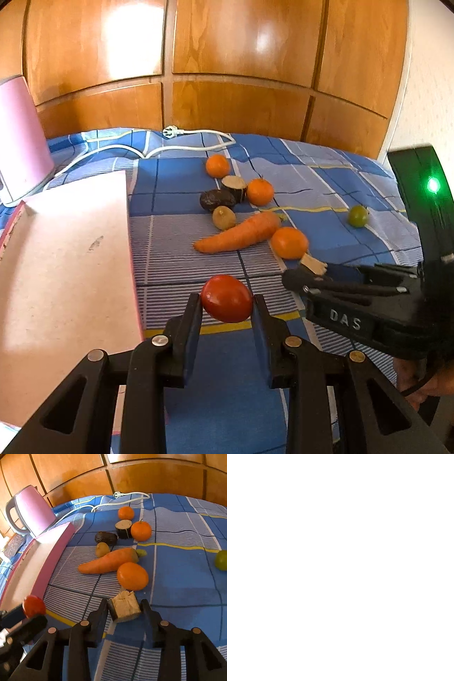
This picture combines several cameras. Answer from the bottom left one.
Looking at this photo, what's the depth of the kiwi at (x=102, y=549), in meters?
0.172m
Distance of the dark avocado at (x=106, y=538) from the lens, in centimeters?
18.3cm
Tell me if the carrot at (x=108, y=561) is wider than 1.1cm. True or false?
true
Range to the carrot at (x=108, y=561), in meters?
0.150m
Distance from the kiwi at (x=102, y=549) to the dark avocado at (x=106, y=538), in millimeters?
26mm
